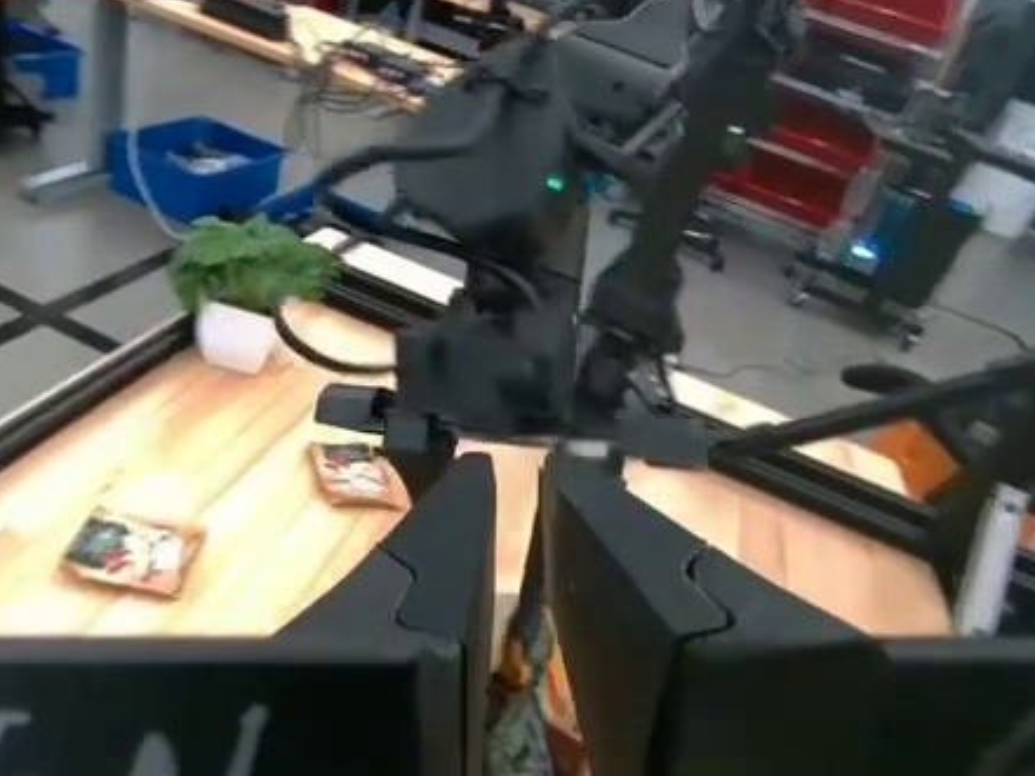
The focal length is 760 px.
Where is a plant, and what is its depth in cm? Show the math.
Location: (243, 266)
Edge pixels: (173, 262), (337, 268)
Apparent span = √((337 - 173)² + (268 - 262)²) = 164 px
Physical span ≈ 13.7 cm
Depth = focal length × physical span / apparent span = 760 × 13.7 / 164 = 63.5 cm
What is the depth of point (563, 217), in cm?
31.1
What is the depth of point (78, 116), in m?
3.352
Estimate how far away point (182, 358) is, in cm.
68.4
